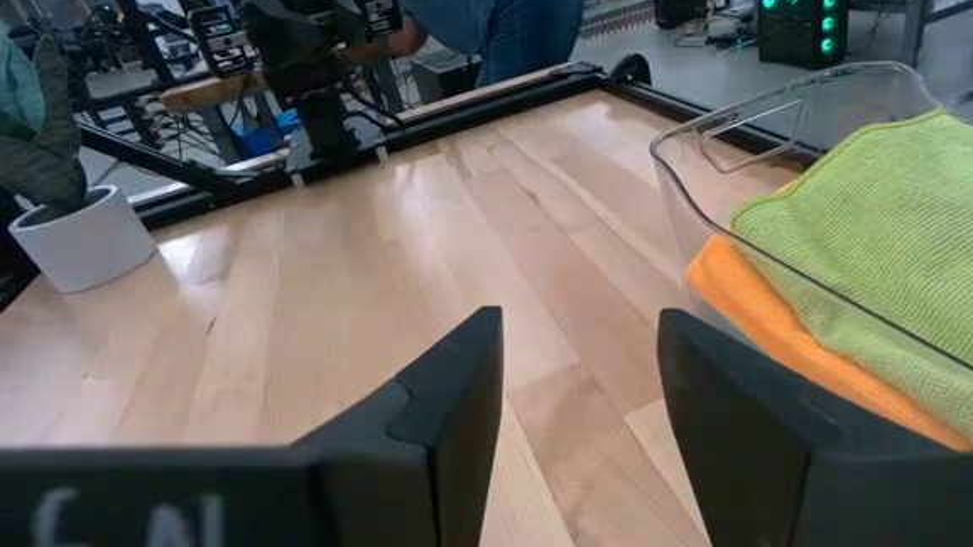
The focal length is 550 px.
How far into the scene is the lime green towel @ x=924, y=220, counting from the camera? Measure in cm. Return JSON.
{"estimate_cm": 23.7}

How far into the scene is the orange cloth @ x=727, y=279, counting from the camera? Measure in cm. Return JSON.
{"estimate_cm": 29.1}

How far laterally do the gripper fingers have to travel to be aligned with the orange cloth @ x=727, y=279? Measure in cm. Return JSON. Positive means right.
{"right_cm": 8.8}

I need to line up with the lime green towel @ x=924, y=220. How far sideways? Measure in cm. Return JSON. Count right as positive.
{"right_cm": 15.7}

